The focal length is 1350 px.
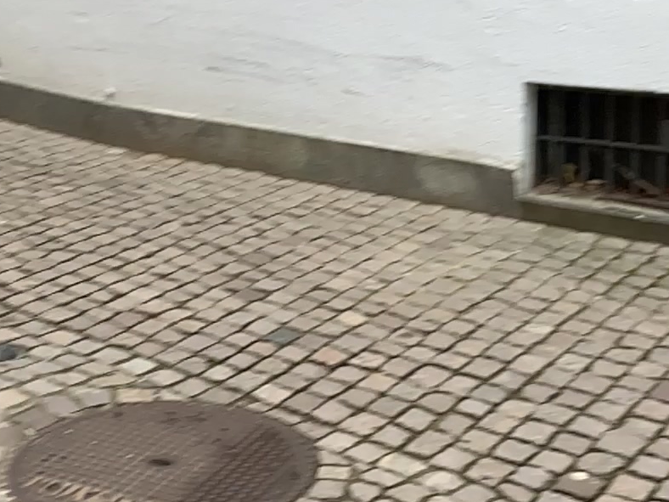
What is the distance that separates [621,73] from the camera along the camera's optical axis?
451 cm

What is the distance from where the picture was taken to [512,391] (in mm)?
3638

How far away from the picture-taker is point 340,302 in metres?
4.28

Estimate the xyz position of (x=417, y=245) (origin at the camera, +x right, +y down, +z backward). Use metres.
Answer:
(0.29, -0.02, -4.69)

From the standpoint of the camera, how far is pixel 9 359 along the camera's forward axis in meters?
3.90

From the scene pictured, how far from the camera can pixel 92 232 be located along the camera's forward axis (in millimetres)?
4939

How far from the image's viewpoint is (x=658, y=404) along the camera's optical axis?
351cm

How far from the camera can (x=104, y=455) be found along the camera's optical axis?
3354mm

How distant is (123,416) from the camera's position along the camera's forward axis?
11.7 feet

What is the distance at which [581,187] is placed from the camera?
4.89 meters
